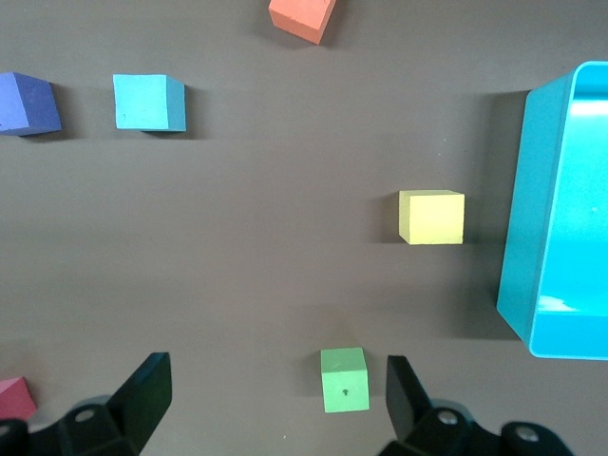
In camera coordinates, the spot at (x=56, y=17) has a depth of 45.6 cm.
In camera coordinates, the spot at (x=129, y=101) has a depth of 41.6 cm.
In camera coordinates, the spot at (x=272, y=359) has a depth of 54.6 cm.
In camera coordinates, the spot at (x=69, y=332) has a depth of 54.6 cm.
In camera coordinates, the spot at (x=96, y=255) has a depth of 52.0 cm.
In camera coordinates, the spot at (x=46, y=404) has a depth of 57.4 cm.
